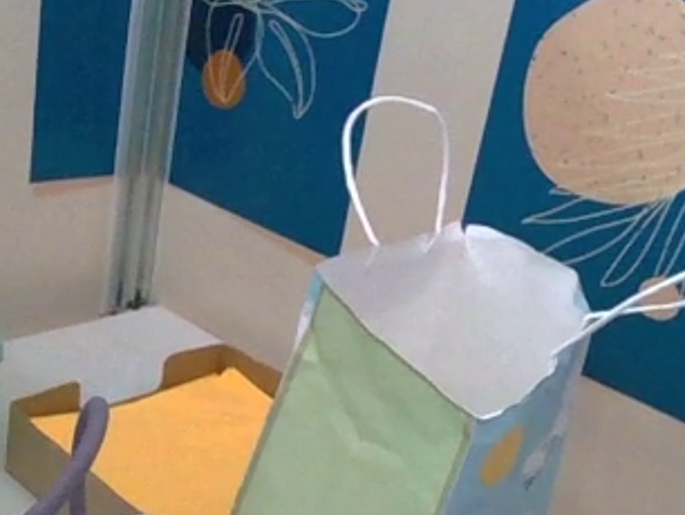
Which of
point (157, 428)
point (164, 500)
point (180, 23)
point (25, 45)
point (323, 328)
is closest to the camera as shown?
point (323, 328)

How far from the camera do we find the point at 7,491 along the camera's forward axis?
0.671m

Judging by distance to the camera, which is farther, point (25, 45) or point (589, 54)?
point (25, 45)

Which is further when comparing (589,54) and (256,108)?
(256,108)

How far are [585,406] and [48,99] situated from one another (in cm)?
59.6

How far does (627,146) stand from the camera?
2.191 ft

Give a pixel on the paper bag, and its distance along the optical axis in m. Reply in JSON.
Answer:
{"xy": [421, 466], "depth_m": 0.364}

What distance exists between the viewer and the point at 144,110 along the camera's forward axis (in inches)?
38.60

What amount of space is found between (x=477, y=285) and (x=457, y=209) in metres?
0.241

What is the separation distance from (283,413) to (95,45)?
616 millimetres

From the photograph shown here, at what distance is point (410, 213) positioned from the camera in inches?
31.91

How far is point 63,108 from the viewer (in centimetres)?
92.5

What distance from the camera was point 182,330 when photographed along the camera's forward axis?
96.7 cm

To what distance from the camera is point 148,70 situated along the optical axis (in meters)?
0.966

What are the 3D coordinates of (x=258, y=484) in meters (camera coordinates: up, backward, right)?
(-0.111, -0.436, -0.040)

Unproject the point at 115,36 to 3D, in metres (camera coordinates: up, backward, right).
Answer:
(0.226, -0.940, -0.230)

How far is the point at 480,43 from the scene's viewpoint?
0.738 metres

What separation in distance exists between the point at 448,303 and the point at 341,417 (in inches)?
5.54
